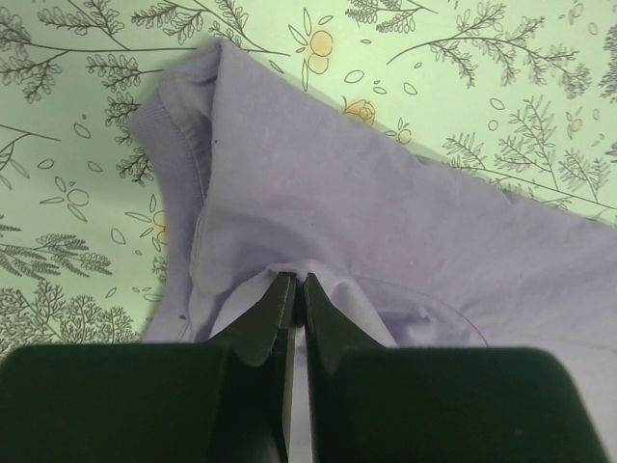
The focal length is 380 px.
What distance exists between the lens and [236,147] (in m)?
0.164

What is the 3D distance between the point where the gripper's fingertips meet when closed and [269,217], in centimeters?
4.7

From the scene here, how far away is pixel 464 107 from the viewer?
0.197m

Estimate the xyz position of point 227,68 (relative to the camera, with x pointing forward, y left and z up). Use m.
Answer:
(0.149, 0.029, 0.066)

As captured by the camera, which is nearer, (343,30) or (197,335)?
(343,30)

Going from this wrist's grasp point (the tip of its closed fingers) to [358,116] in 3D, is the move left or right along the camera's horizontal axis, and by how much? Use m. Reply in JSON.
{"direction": "right", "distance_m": 0.029}

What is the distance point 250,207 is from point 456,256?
0.447ft

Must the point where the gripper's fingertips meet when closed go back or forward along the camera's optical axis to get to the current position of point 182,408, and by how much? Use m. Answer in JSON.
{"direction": "back", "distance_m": 0.115}

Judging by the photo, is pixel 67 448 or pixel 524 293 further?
pixel 524 293

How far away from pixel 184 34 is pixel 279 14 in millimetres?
39

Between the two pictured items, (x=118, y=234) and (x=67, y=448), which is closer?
(x=67, y=448)

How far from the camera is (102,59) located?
0.144 meters

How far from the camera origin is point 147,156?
16.4 centimetres

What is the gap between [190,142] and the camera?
0.529 ft

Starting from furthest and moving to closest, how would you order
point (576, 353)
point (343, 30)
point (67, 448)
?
point (576, 353), point (343, 30), point (67, 448)

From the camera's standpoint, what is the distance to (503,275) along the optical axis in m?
0.257

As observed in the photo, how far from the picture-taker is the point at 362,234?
0.208 m

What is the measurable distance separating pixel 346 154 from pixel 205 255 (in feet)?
0.277

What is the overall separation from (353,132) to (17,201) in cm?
15.0

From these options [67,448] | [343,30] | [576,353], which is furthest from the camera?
[576,353]

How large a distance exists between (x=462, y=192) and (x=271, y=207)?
0.113 metres

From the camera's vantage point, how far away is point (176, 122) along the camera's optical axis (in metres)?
0.155

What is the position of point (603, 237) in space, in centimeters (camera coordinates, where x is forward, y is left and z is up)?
(27.4, -22.2, -0.2)

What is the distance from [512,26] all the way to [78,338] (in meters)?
0.270

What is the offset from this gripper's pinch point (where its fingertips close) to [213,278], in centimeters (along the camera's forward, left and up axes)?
(4.2, 4.3, -0.4)

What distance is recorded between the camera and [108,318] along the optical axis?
0.635 ft

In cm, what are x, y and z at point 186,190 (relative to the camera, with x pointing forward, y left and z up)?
(17.3, 5.2, 2.0)
